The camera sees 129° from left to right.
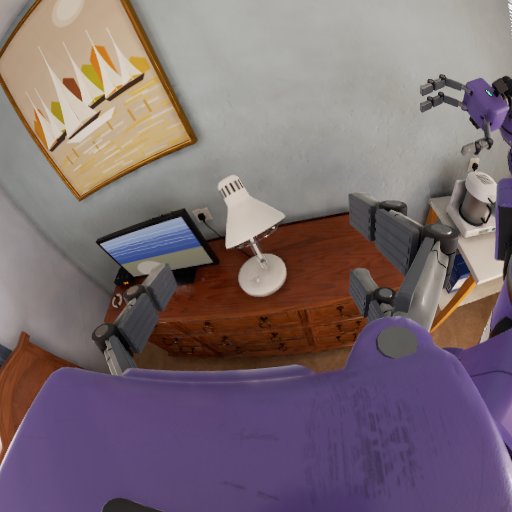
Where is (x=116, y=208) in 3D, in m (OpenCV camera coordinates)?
(-0.790, -0.269, 1.099)

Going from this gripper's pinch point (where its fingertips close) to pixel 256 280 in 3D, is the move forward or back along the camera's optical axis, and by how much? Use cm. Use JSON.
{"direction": "forward", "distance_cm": 77.3}

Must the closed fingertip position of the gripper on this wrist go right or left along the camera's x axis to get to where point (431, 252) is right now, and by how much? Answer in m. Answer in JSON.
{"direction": "right", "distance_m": 0.051}

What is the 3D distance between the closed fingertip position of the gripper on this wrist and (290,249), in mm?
902

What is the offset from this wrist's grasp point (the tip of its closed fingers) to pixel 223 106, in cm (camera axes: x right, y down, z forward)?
(-12.4, -56.7, 57.2)

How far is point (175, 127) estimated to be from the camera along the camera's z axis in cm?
75.8

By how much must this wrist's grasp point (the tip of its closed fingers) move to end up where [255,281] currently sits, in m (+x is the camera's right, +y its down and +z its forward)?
(-0.004, 0.099, 0.778)

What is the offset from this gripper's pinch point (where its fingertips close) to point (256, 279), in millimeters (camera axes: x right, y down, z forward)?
(0, 91, 776)

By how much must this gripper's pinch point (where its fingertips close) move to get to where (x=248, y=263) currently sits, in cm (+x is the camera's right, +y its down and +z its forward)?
(-3.5, 2.8, 86.7)

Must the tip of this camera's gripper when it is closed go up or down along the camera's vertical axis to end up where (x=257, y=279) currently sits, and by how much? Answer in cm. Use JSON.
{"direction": "down", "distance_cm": 9.1}

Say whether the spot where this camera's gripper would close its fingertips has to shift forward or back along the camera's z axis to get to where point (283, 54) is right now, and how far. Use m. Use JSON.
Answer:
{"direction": "forward", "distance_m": 0.409}

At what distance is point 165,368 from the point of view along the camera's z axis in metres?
1.643

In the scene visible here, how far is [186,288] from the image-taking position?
1.078m

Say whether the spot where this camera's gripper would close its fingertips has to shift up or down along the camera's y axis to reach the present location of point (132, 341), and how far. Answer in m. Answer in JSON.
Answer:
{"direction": "down", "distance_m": 0.038}

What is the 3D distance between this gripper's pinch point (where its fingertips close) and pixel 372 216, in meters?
0.077

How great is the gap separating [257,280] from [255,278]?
12 millimetres

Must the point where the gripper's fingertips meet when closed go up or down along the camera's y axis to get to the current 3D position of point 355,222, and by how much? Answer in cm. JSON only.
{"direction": "up", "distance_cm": 2.5}

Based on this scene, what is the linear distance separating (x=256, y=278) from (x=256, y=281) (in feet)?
0.040

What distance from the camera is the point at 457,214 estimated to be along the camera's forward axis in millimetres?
785
